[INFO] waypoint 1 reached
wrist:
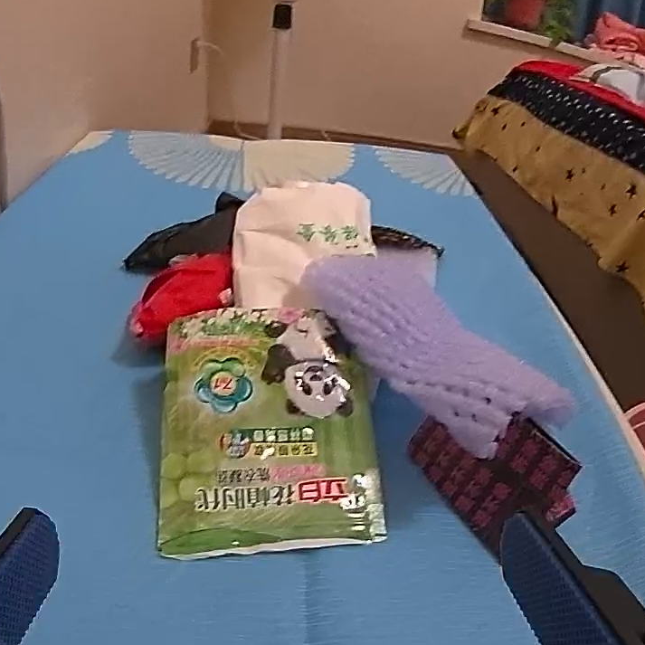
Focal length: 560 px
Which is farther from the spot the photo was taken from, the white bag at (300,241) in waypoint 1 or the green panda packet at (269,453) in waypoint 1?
The white bag
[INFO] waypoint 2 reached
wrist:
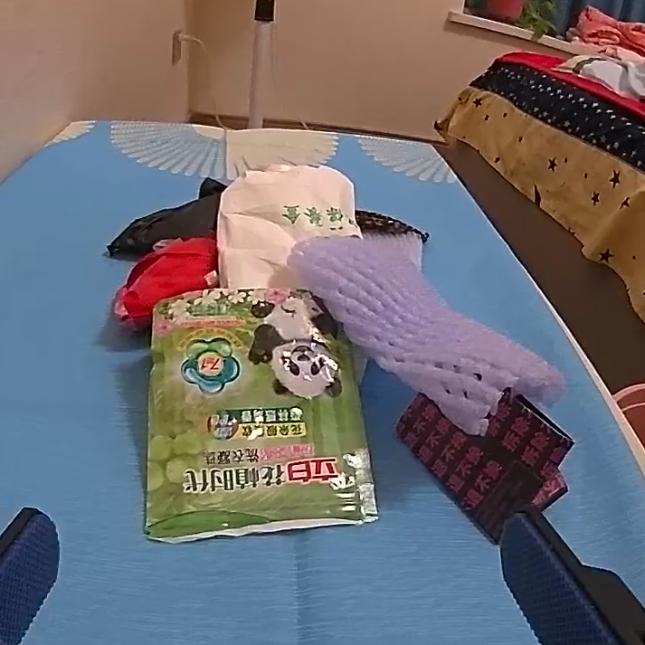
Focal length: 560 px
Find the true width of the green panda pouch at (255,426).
9.9 cm
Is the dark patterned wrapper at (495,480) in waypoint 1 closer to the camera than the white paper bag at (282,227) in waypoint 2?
Yes
